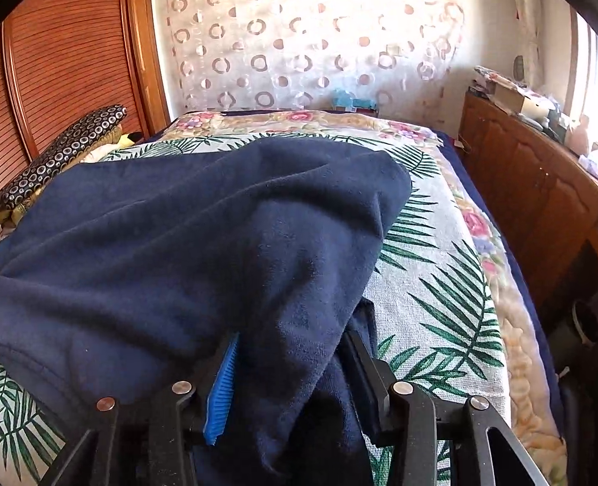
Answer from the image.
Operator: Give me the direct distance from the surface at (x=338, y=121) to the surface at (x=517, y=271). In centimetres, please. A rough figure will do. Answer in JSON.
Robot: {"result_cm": 101}
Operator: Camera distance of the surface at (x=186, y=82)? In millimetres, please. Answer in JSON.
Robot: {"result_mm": 1796}
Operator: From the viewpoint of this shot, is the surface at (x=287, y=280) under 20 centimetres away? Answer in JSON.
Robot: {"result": true}
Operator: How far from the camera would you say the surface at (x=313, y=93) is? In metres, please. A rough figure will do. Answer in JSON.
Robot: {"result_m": 1.78}
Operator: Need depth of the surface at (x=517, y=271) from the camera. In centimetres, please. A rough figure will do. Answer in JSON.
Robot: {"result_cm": 46}
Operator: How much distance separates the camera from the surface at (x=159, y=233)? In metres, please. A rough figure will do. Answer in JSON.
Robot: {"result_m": 0.15}
